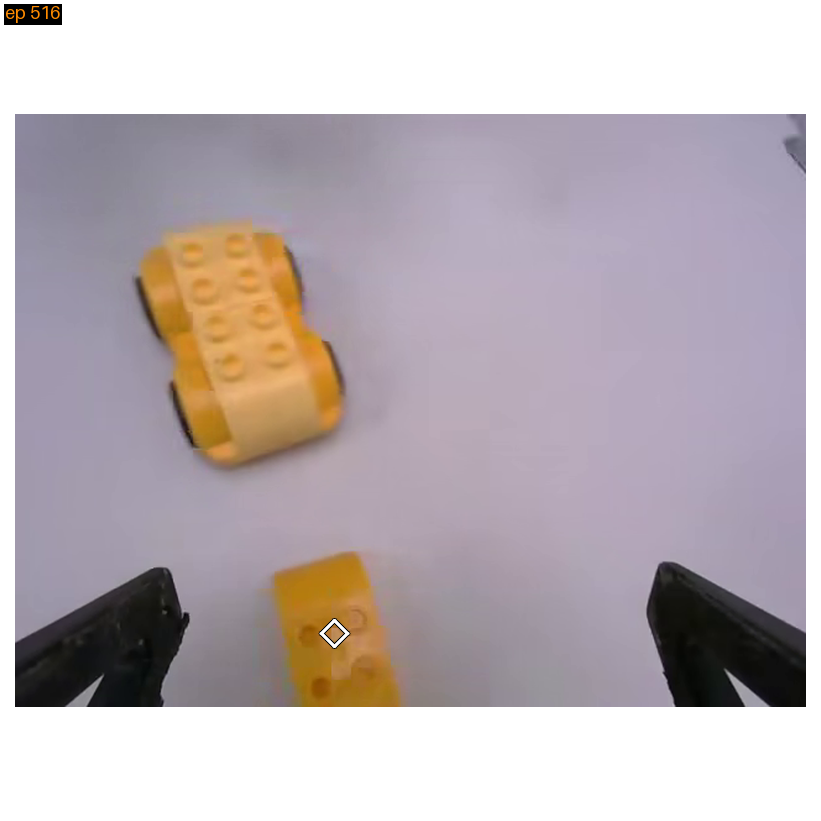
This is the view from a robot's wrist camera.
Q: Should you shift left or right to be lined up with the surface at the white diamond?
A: left
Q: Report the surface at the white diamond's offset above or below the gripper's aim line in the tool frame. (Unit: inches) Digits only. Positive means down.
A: 2.3
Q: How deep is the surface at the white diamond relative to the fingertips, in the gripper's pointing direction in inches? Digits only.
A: 1.5
